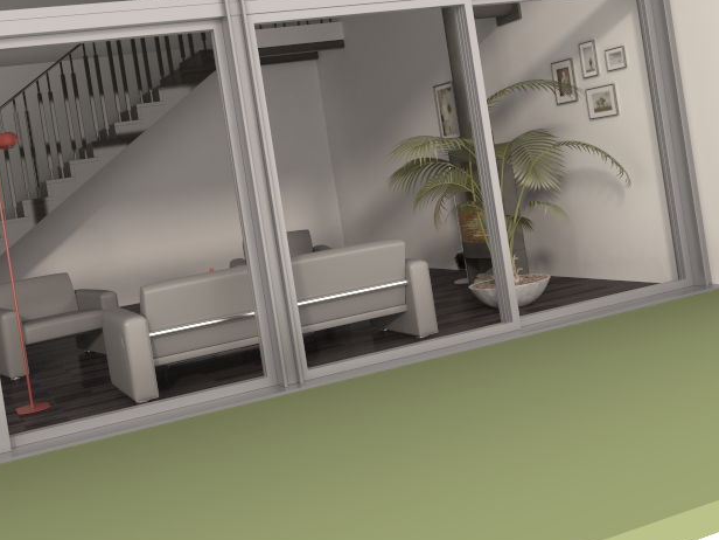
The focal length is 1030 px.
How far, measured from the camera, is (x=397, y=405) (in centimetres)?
536

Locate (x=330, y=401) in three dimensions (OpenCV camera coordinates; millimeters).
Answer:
(-156, 706, 5677)

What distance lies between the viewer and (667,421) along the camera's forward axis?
4.36 meters

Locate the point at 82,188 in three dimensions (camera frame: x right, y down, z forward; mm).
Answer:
(-3302, -965, 12237)

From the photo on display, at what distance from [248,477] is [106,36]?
2.72 metres

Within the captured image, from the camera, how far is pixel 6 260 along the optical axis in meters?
11.9

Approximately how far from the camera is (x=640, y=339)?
238 inches

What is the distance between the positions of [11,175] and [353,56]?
4177 millimetres

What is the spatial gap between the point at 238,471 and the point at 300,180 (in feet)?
29.4

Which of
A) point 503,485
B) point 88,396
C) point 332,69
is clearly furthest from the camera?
point 332,69

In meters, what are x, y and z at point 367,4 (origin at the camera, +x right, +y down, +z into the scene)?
(0.05, -1.65, 6.32)

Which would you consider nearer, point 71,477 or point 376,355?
point 71,477

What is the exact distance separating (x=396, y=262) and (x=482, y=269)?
2.62m

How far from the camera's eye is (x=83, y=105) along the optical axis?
12200mm

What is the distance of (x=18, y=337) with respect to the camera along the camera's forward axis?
802 cm

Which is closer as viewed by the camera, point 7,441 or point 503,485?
point 503,485

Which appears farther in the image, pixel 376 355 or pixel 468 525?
pixel 376 355

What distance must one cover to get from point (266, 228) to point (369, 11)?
1.51 m

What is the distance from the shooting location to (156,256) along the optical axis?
12618mm

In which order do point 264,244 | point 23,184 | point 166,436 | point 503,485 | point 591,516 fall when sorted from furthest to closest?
point 23,184 > point 264,244 > point 166,436 > point 503,485 > point 591,516

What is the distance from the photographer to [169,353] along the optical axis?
6518 millimetres

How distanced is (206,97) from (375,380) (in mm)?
7574

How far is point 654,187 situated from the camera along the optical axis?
779cm
